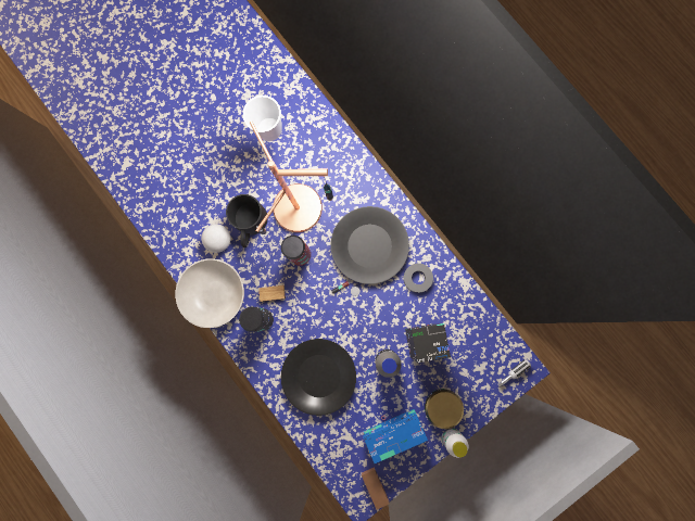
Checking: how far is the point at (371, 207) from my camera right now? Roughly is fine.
4 feet.
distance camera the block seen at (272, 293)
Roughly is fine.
4 feet.
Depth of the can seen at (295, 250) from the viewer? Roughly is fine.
4 feet.
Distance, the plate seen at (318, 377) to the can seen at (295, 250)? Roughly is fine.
1 foot.
